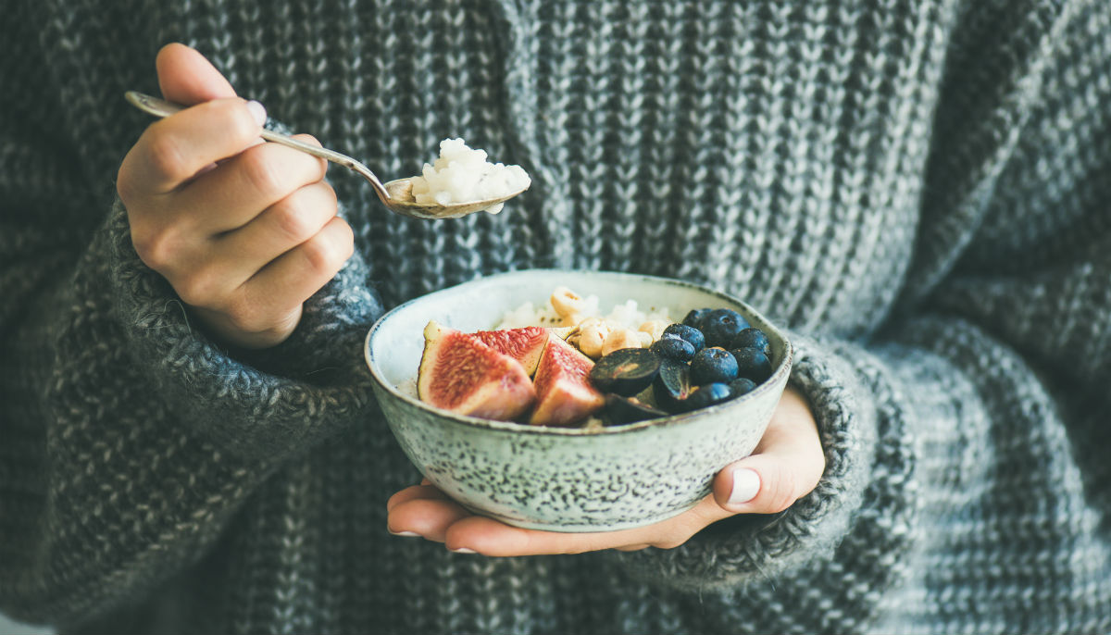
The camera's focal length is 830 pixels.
[request] For the log: distance between the food in bowl @ (563, 453) and the silver spoon @ (384, 193)?
[reply] 0.125 m
[request] From the camera's point of view, which is nearer: the food in bowl @ (563, 453) or the silver spoon @ (384, 193)?
[reply] the food in bowl
[request] Distance from camera: which is greater, the sliced fig @ (471, 377) or pixel (892, 418)?
[reply] pixel (892, 418)
[request] Does pixel (537, 304) lie farther from the camera than pixel (332, 516)?
[reply] nope
[request] Pixel (27, 185): more than 0.6 m from the lens or not?
[reply] nope
